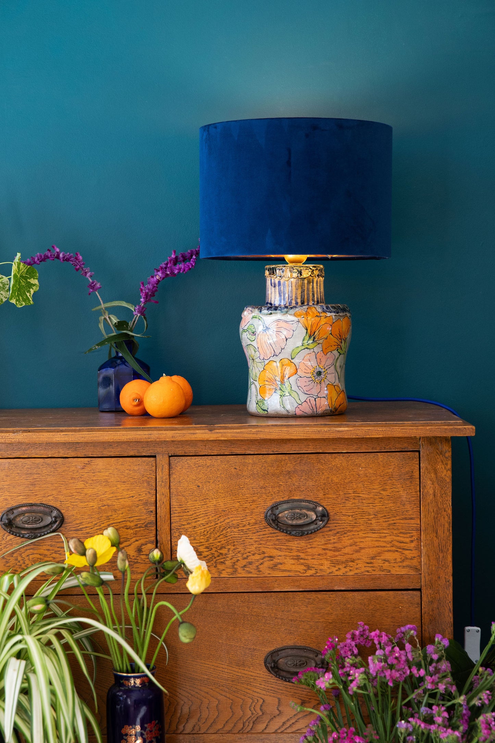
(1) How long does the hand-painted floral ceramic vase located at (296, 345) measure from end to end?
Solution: Around 0.8 feet
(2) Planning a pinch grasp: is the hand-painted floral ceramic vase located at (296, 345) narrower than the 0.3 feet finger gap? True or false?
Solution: False
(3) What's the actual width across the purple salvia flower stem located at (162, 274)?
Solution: Around 0.1 feet
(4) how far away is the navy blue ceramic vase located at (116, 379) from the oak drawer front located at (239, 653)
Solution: Around 1.7 feet
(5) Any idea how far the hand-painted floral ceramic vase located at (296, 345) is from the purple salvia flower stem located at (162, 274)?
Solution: Around 1.0 feet
